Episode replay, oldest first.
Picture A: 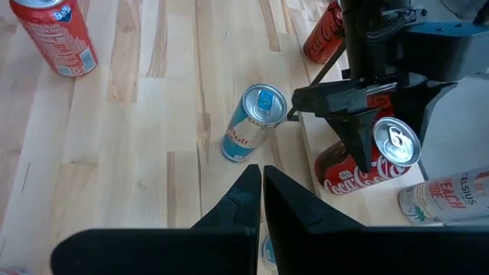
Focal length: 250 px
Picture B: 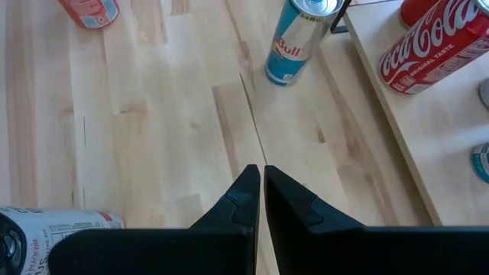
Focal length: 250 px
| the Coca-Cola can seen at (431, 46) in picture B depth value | 236 mm. |
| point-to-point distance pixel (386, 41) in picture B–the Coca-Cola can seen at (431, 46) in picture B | 106 mm. |
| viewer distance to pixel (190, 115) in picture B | 324 mm. |
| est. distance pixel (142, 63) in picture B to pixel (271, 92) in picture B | 181 mm. |
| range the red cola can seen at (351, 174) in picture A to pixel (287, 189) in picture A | 232 mm. |
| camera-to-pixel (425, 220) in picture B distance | 308 mm. |
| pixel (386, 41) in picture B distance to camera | 333 mm. |
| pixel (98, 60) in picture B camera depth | 336 mm. |
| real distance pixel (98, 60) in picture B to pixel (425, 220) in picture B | 474 mm. |
